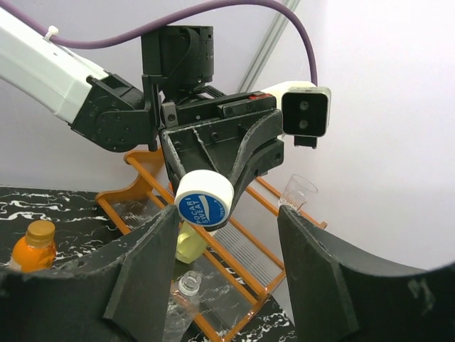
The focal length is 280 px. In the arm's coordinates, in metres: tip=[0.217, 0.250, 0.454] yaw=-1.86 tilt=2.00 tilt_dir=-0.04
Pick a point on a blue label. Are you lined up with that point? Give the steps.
Blue label: at (200, 209)
Where the gripper would land if lowered vertically: (227, 210)
Offset right in the image ≈ -0.013 m
Offset up in the image ≈ -0.004 m
Image right, in the arm's axes = (cos(yaw), sin(yaw)) = (cos(-1.86), sin(-1.86)) = (-0.285, -0.958)
Image up, in the arm's axes = (-sin(yaw), cos(yaw)) = (0.958, -0.285)
Move = offset right * image right + offset up * image up = -0.013 * (-0.285, -0.958) + (-0.004) * (0.958, -0.285) = (0.000, 0.014) m
New position = tip + move = (0.217, 0.250) + (0.000, 0.014) = (0.217, 0.264) m
Distance to move = sqrt(0.000^2 + 0.014^2) = 0.014 m
Lined up (within 0.02 m)? 0.014 < 0.02, so yes
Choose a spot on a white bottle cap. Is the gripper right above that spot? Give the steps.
White bottle cap: at (204, 195)
Where the gripper would land if lowered vertically: (227, 210)
Offset right in the image ≈ -0.016 m
Offset up in the image ≈ -0.007 m (measured in the arm's xy plane; from this camera angle, the point appears above the landing spot)
Image right, in the arm's axes = (cos(yaw), sin(yaw)) = (cos(-1.86), sin(-1.86)) = (-0.285, -0.958)
Image up, in the arm's axes = (-sin(yaw), cos(yaw)) = (0.958, -0.285)
Move = offset right * image right + offset up * image up = -0.016 * (-0.285, -0.958) + (-0.007) * (0.958, -0.285) = (-0.002, 0.017) m
New position = tip + move = (0.217, 0.250) + (-0.002, 0.017) = (0.215, 0.267) m
Distance to move = sqrt((-0.002)^2 + 0.017^2) = 0.017 m
Lined up (within 0.02 m)? 0.017 < 0.02, so yes
